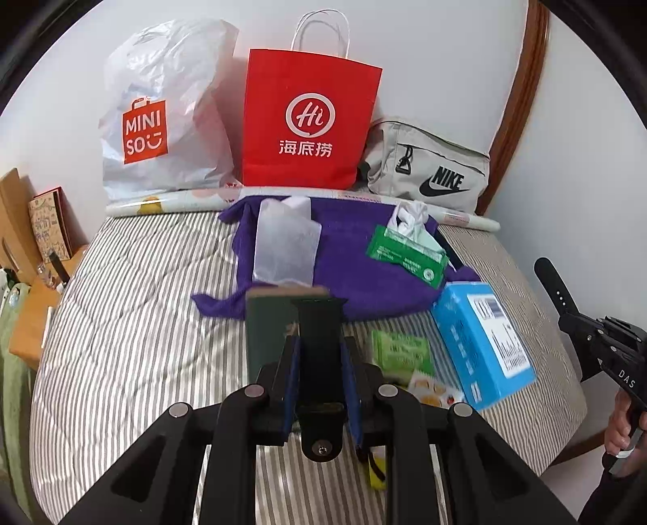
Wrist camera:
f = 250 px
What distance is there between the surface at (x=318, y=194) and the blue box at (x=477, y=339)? around 0.321 m
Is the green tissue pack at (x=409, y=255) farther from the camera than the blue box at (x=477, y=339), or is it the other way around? the green tissue pack
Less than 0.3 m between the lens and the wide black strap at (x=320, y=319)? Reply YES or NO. YES
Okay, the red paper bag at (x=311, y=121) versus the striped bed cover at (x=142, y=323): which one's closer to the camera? the striped bed cover
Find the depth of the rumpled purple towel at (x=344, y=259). around 0.349 m
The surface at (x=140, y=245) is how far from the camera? around 0.302 m
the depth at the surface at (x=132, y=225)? around 0.326 m
